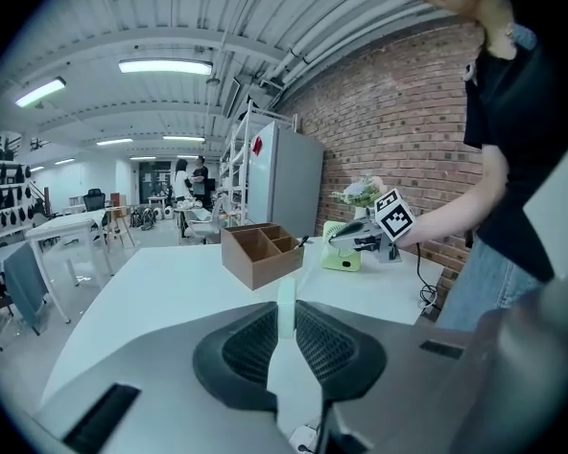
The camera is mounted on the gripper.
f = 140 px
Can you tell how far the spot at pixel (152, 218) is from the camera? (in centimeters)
311.6 cm
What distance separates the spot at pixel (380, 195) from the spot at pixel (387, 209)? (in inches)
16.9 in
